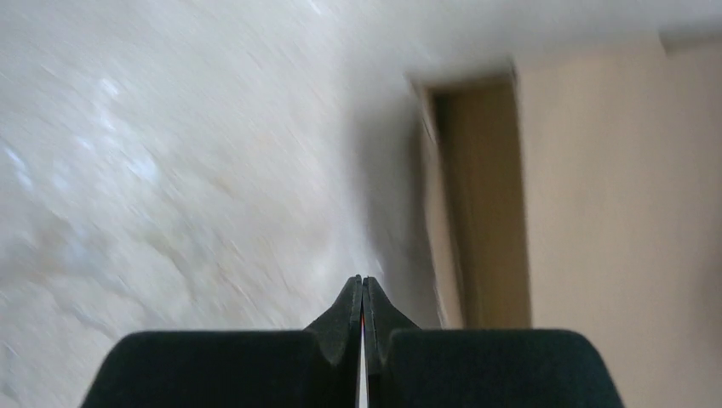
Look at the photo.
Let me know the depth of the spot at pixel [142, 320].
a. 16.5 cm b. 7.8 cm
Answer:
a
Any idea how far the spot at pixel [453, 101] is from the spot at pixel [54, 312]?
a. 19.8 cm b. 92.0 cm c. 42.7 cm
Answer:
a
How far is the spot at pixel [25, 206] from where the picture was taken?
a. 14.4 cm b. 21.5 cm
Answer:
a
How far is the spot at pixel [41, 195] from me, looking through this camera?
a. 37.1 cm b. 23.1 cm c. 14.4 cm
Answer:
c
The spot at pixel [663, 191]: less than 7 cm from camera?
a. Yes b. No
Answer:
b
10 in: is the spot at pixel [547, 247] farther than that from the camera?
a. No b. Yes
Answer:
a
